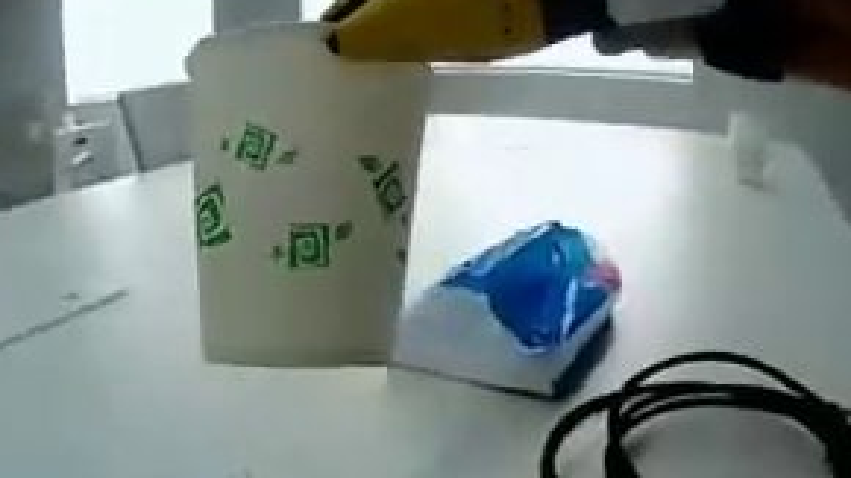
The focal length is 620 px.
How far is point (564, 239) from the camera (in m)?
0.382
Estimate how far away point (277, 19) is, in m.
2.830
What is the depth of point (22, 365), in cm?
34.1
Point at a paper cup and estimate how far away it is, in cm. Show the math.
Location: (306, 133)
Endpoints: (309, 24), (309, 365)
Size in the image = 365 - 24 = 341 px
True size ≈ 8.2 cm
Distance = focal length * true size / size in the image = 620 * 8.2 / 341 = 14.9 cm
